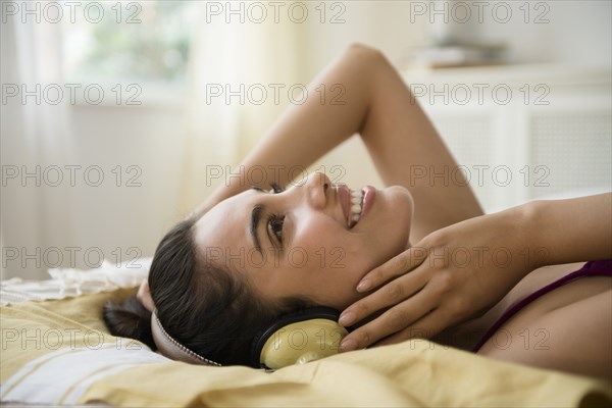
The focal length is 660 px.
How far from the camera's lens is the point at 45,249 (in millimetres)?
2592

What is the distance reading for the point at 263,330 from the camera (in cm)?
109

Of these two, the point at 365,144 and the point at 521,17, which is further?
the point at 521,17

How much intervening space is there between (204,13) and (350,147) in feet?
4.09

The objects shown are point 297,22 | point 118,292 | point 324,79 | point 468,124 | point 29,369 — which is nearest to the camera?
point 29,369

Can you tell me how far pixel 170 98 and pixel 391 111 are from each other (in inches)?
85.9

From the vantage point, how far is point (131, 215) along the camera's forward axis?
131 inches

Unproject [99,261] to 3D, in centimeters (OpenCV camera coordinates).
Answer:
(-96, 27, 308)

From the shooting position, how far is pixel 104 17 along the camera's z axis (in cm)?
343

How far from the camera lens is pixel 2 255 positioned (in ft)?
7.89

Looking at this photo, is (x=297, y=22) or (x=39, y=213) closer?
(x=39, y=213)

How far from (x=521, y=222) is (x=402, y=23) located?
337cm

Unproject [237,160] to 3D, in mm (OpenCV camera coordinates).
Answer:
(-394, -248, 3783)

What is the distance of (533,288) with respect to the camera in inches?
46.5

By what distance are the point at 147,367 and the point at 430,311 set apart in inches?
18.5

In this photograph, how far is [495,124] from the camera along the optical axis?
135 inches

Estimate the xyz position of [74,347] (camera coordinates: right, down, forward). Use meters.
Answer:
(-0.35, 0.22, 1.00)

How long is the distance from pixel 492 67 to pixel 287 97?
4.03ft

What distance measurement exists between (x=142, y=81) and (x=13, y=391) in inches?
119

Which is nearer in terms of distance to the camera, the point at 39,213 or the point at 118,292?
the point at 118,292

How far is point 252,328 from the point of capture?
3.59 feet

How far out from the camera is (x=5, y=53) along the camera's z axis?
2447 mm

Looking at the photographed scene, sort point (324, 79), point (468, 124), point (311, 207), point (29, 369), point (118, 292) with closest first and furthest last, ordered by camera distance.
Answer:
point (29, 369) → point (311, 207) → point (118, 292) → point (324, 79) → point (468, 124)
